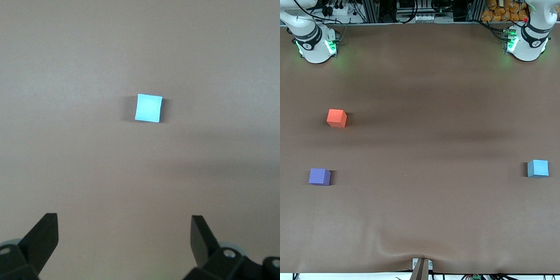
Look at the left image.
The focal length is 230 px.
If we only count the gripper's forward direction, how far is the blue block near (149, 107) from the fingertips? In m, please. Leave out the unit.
0.384

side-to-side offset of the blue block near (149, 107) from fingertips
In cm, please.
right: 3.4

